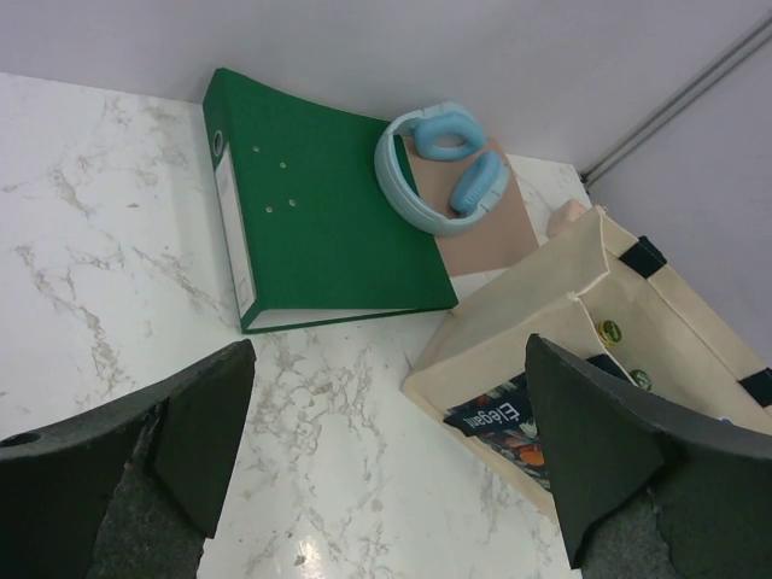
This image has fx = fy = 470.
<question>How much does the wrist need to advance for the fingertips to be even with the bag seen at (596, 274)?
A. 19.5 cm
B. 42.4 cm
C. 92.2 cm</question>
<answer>A.</answer>
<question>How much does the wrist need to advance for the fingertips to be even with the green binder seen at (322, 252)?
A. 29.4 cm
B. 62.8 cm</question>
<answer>A.</answer>
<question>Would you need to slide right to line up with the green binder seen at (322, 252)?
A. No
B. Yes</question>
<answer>A.</answer>
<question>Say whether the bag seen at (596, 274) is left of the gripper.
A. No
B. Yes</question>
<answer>A.</answer>
